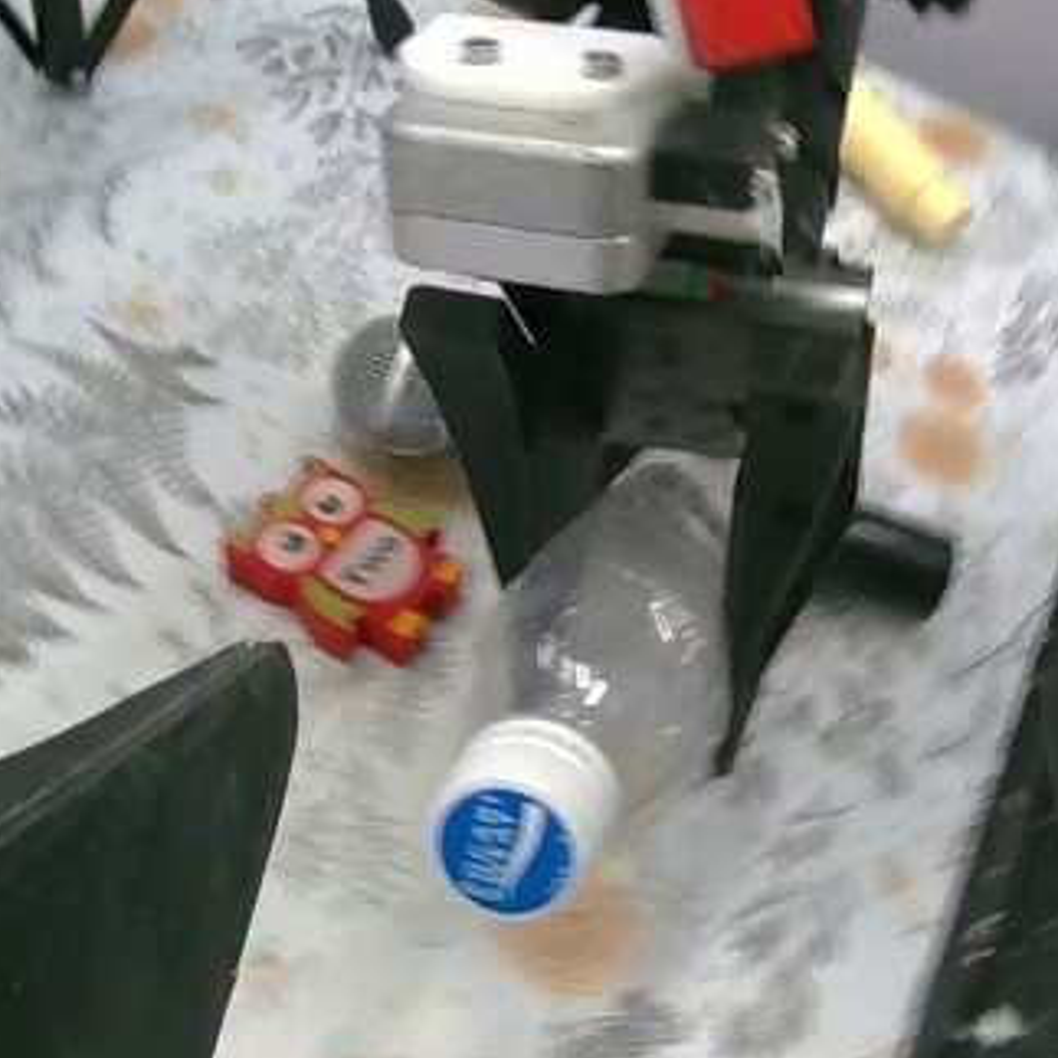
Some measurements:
Sorting objects by depth in ascending order, with depth measured from the camera, which comes first, the red owl block at pixel (361, 568) or the cap at pixel (529, 804)? -> the cap
Going straight to the red owl block at pixel (361, 568) from the cap at pixel (529, 804), does the wrist move toward the image's left or right side? -> left
Cropping slivers off the image's lower edge, which object is lost sooner, the cap at pixel (529, 804) or the red owl block at pixel (361, 568)? -> the cap
Keeping the red owl block at pixel (361, 568) visible while masking the cap at pixel (529, 804), from which side of the image should a card slide in: right or left? -> right
